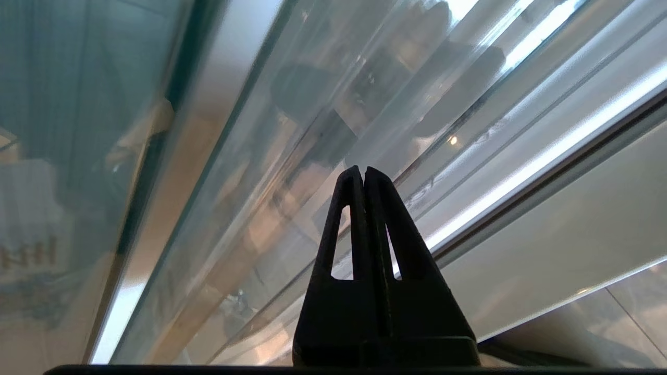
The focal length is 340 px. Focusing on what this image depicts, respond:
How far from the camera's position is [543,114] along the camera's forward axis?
0.523 feet

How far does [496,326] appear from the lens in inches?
8.74

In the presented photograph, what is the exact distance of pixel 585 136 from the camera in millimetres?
173

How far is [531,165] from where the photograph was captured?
0.591 ft

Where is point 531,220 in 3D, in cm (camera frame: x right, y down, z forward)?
(11.7, 1.9, 19.8)

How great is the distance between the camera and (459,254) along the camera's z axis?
0.743 feet

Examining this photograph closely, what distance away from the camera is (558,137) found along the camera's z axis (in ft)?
0.557

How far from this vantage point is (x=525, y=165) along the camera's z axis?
0.180m

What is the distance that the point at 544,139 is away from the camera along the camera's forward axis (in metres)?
0.170

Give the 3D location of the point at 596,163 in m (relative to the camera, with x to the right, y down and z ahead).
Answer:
(0.138, -0.014, 0.176)

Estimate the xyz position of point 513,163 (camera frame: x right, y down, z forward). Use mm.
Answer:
(94, -14, 178)

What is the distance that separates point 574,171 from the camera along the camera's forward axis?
181mm
